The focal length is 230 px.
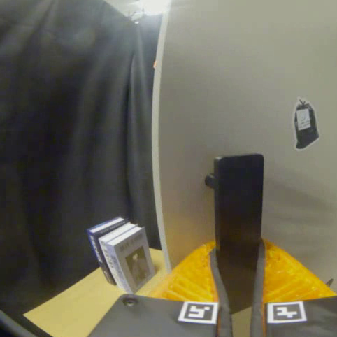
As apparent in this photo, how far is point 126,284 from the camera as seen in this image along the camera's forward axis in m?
0.64

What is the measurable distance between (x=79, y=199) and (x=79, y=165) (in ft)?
0.52

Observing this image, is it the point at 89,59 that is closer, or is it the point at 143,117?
the point at 89,59

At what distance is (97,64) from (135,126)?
1.263 feet

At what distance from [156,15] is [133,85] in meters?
0.48

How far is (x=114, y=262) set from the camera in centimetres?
62.0

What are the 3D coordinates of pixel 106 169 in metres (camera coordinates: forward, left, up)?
(1.036, 0.289, -0.014)

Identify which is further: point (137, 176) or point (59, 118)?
point (137, 176)

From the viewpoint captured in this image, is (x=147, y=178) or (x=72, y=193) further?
(x=147, y=178)

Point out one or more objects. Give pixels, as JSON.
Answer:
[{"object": "door handle", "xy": [237, 217]}]

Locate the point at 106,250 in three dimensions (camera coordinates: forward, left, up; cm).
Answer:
(61.6, 19.9, -26.6)

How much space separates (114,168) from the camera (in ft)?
3.52

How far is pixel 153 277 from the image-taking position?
76.0 centimetres

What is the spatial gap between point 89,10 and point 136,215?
112.6 centimetres

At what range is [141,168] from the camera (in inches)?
42.76

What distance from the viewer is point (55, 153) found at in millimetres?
814

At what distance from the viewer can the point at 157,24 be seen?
3.254 feet

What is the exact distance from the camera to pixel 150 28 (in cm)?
101.2
